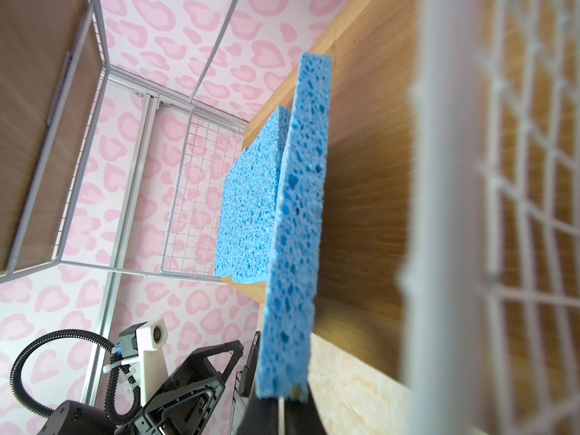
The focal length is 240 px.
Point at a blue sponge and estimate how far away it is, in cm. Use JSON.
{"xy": [292, 281], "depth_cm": 7.1}
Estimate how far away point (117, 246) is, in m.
0.611
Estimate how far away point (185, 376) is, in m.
0.324
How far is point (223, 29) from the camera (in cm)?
42.9
